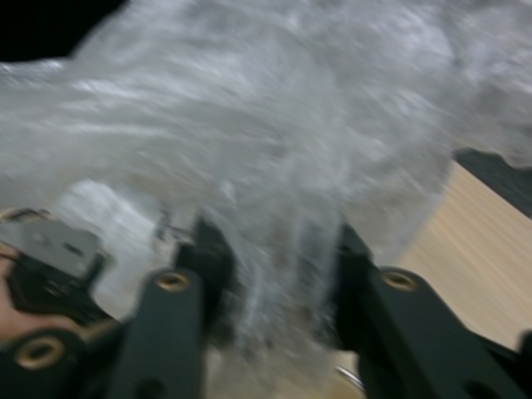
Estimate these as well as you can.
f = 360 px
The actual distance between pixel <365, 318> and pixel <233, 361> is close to 3.1 cm.
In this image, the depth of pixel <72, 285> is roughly 26.5 cm.
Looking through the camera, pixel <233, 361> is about 8.3 cm away.
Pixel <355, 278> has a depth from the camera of 8.3 cm.
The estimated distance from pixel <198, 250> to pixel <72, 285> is 23.4 cm.
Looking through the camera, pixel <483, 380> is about 5.4 cm away.
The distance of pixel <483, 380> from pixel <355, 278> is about 3.2 cm.
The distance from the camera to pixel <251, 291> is 8.4 cm.
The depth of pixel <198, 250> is 8.1 cm.
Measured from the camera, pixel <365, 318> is 8.1 cm away.
